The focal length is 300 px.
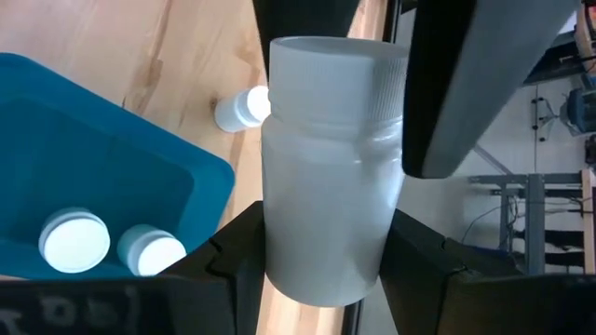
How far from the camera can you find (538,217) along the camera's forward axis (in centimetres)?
224.9

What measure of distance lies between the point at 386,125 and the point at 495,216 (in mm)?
3777

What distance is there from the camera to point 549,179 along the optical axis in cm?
259.0

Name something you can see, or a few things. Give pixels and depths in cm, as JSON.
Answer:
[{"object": "white pill bottle", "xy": [326, 159], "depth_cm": 6.3}]

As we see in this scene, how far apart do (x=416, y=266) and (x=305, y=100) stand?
1.90 inches

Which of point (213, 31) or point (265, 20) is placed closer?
point (265, 20)

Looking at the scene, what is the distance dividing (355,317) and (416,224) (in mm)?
432

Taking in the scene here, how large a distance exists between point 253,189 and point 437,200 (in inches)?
95.82

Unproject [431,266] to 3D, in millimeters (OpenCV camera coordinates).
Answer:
(30, 22, 67)

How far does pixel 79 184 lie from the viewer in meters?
0.259

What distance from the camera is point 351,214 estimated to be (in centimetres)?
6.9

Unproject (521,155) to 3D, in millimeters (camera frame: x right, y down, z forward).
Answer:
(2703, -112, 3582)

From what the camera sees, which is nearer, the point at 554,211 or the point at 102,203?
the point at 102,203

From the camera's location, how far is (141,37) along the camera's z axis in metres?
0.296

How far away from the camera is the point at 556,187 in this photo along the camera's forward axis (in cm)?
264.5

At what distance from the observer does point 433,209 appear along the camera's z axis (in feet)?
7.973

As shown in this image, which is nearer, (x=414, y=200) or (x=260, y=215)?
(x=260, y=215)

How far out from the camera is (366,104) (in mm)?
59
